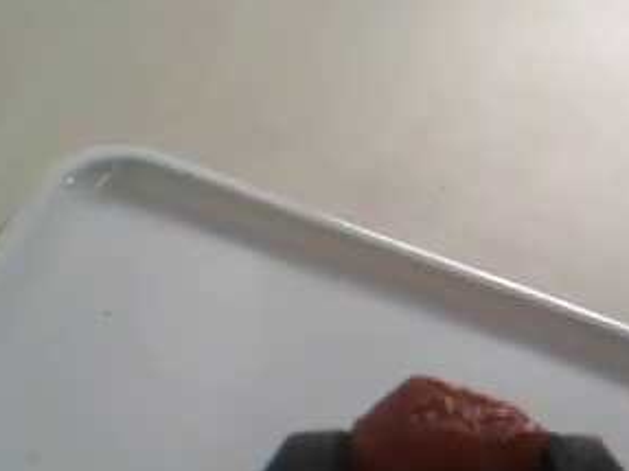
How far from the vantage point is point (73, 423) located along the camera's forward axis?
335mm

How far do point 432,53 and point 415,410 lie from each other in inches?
14.40

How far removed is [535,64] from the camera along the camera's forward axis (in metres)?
0.476

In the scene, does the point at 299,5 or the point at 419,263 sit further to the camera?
the point at 299,5

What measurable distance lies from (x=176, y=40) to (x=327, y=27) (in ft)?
0.215

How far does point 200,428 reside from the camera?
0.341 metres

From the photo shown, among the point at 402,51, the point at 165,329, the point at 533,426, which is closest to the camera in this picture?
the point at 533,426

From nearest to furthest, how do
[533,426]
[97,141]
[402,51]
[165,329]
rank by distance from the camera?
[533,426] < [165,329] < [97,141] < [402,51]

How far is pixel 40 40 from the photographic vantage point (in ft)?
1.407

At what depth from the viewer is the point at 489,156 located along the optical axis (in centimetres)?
43.7

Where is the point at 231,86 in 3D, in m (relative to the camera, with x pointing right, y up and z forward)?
(-0.033, 0.059, 0.433)

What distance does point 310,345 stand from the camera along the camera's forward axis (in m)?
0.366

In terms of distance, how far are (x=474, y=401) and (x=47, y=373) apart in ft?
0.811

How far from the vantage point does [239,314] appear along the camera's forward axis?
36.8cm

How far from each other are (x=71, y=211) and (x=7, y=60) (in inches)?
3.04

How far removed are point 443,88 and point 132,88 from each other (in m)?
0.128

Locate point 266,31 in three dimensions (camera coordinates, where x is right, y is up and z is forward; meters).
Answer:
(-0.020, 0.085, 0.456)

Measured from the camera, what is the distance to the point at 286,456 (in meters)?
0.109

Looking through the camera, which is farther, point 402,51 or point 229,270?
point 402,51

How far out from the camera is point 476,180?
42.7cm

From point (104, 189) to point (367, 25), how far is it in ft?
0.484

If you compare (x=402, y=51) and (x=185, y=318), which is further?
(x=402, y=51)

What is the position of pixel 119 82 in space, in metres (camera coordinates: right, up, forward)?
(-0.074, 0.059, 0.424)
